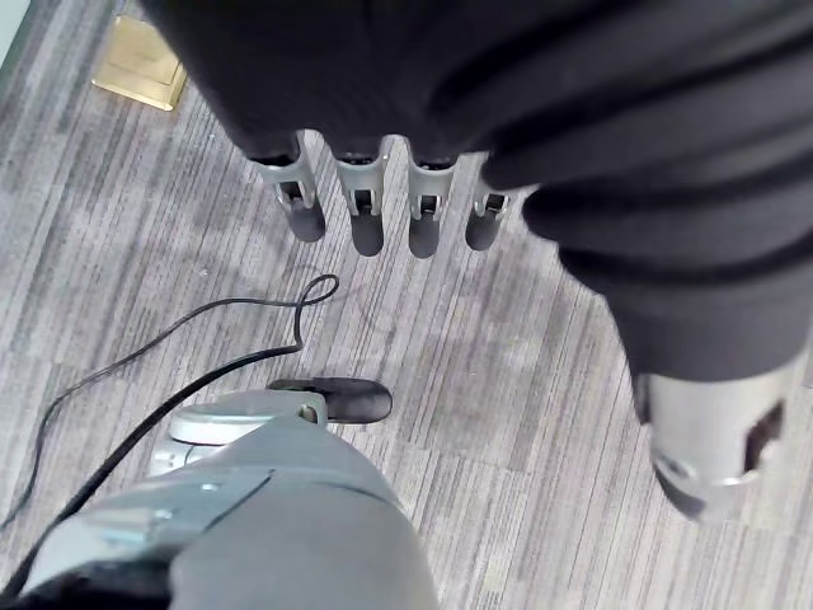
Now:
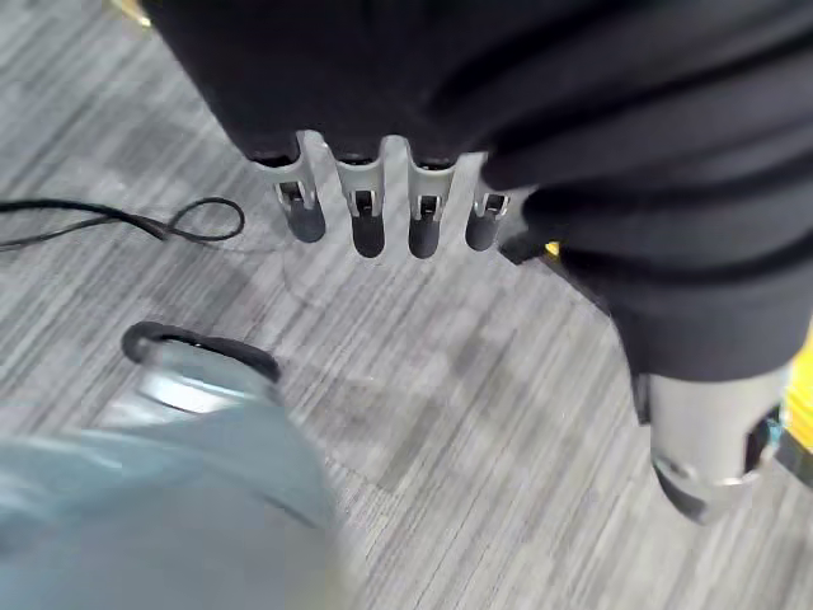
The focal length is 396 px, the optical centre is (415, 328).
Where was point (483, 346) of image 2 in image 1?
[569, 310]
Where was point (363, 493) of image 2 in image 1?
[498, 479]
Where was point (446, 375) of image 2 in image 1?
[541, 350]
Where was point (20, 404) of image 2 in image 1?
hidden
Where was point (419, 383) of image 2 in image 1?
[517, 366]
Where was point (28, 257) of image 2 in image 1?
[151, 363]
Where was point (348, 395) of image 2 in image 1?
[457, 397]
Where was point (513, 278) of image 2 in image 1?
hidden
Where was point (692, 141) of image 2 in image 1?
on the gripper
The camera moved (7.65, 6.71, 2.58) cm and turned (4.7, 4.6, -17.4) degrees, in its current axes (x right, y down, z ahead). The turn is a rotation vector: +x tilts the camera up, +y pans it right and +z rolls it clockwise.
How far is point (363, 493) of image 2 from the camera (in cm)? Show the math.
Match in image 1: (498, 479)
Lens distortion: small
With the camera's turn undone = (498, 479) rotated by (-4.7, -4.6, 17.4) degrees = (413, 529)
Disparity in x = 413 - 363 = 50 px
Pixels from centre = 413 - 415 = -2 px
Depth = (focal length * move right - pixels from centre * move ahead) / disparity = (396 * 7.65 - (-2) * 2.58) / 50 = (3029.4 - (-5.16)) / 50 = 3034.56 / 50 = 60.7 cm
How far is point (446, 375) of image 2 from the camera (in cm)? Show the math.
Match in image 1: (541, 350)
Lens distortion: small
With the camera's turn undone = (541, 350) rotated by (-4.7, -4.6, 17.4) degrees = (491, 413)
Disparity in x = 491 - 446 = 45 px
Pixels from centre = 491 - 415 = 76 px
Depth = (focal length * move right - pixels from centre * move ahead) / disparity = (396 * 7.65 - 76 * 2.58) / 45 = (3029.4 - 196.08) / 45 = 2833.32 / 45 = 63.0 cm
